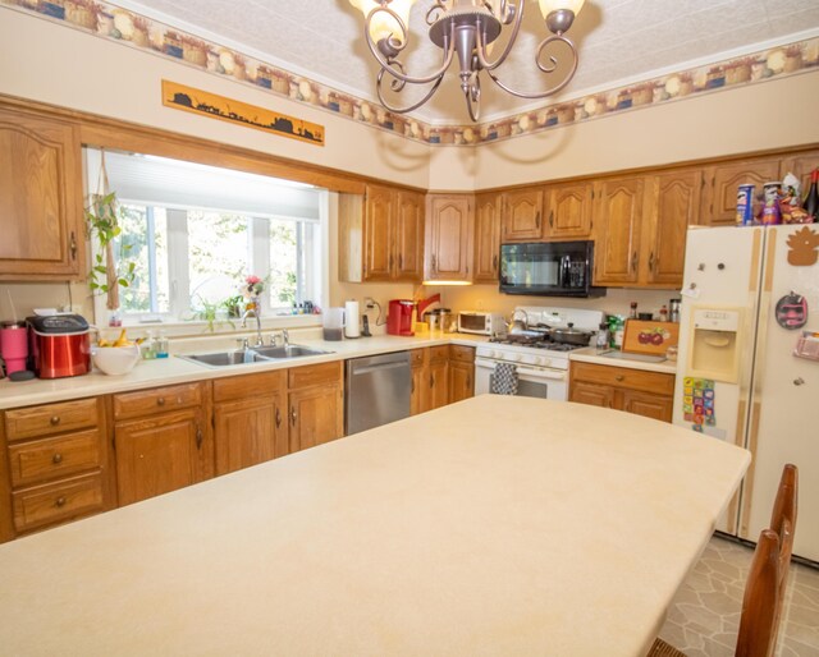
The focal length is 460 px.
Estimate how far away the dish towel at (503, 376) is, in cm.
346.7
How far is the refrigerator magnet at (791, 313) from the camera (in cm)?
222.1
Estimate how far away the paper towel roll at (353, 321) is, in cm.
372.9
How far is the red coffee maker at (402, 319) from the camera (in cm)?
404.3
